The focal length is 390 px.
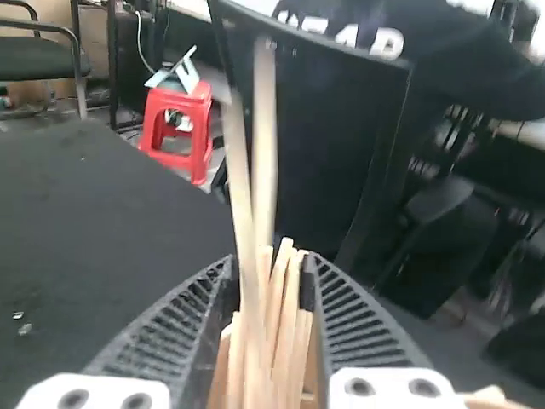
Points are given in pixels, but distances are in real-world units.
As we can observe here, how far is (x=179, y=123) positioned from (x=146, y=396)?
1.69m

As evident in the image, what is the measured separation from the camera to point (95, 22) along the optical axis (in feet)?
5.93

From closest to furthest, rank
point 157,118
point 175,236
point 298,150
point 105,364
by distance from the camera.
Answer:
point 105,364 < point 175,236 < point 298,150 < point 157,118

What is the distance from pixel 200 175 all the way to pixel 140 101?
0.65 m

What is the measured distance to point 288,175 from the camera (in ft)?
2.06

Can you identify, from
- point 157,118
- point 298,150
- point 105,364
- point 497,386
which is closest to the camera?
point 105,364

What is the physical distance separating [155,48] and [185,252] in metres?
1.67

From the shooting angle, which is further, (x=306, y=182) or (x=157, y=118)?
(x=157, y=118)

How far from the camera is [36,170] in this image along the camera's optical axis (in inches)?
17.64

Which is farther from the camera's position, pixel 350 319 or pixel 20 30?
pixel 20 30

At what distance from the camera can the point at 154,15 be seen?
172.6cm

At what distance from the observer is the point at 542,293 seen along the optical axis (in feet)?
3.92

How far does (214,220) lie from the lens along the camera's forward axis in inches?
16.72

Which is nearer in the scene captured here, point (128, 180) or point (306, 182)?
point (128, 180)

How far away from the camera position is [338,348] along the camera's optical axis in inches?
3.55

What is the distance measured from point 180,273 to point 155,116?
1.25 meters

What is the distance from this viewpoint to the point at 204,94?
1477 millimetres

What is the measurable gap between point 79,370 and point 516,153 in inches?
49.16

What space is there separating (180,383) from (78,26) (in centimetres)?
204.5

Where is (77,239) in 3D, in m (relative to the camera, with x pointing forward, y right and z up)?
(0.370, -0.181, -0.037)

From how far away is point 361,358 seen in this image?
88 millimetres

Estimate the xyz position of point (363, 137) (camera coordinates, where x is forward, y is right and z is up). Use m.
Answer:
(0.527, 0.131, 0.085)

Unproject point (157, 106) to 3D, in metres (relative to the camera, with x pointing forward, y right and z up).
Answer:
(1.464, -0.414, 0.354)
